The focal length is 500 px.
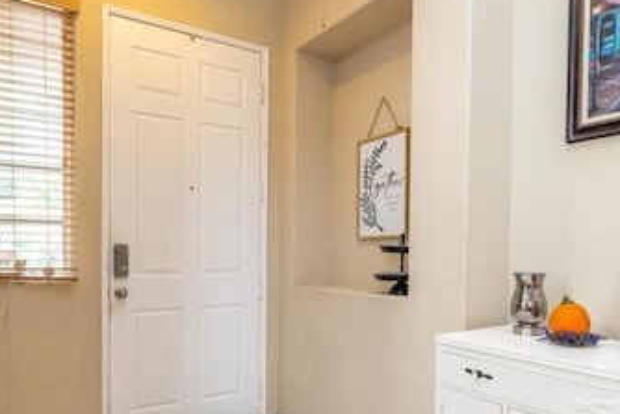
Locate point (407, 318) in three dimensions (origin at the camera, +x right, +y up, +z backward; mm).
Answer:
(482, -555, -2383)

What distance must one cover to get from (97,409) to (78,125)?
1.58 meters

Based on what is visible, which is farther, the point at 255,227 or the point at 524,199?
the point at 255,227

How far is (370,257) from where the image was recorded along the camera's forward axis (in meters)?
3.09

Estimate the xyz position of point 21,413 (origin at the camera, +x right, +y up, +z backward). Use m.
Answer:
(-1.50, -1.09, -2.59)

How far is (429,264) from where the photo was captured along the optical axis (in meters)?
2.28

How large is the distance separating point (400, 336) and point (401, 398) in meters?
0.30

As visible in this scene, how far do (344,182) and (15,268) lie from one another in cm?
194

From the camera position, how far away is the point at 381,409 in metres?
2.48

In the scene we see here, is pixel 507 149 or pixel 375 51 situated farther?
pixel 375 51

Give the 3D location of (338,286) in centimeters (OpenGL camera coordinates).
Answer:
(20, -55, -328)

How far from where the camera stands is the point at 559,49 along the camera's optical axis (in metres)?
2.14

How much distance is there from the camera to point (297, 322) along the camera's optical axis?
10.6 feet

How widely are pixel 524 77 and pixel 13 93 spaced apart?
2504 mm

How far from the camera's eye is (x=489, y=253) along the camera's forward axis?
2159 millimetres

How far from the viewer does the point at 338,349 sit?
284 centimetres

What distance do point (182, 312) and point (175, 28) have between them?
173cm

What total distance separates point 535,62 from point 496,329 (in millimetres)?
1180

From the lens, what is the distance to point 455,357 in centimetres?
179

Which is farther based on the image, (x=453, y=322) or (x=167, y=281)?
(x=167, y=281)

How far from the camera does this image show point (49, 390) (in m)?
2.68
